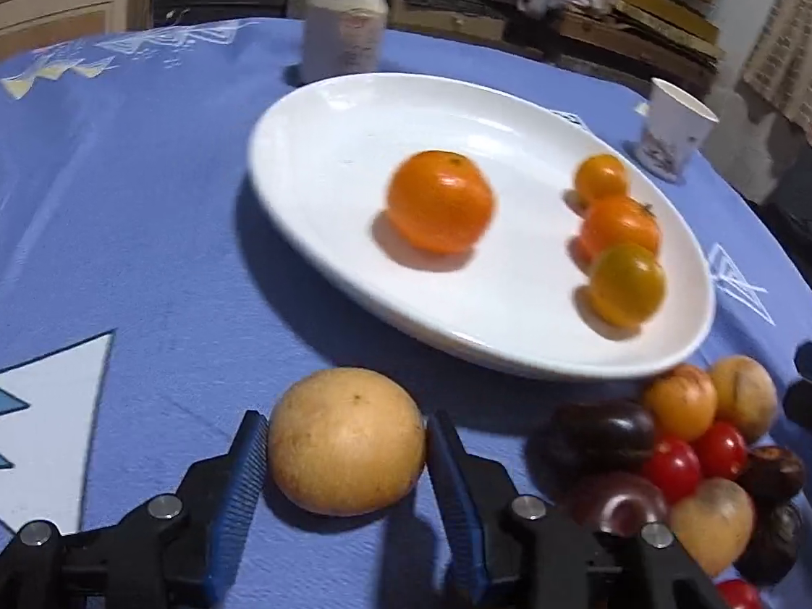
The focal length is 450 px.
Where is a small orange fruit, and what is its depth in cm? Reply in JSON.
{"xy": [442, 203], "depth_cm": 17.1}
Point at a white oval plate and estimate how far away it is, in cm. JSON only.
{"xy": [325, 151], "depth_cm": 23.5}
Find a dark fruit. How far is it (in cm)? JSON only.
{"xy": [619, 505], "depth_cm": 9.9}
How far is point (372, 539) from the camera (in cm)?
12.2
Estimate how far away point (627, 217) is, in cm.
18.4
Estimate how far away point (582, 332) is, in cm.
17.7
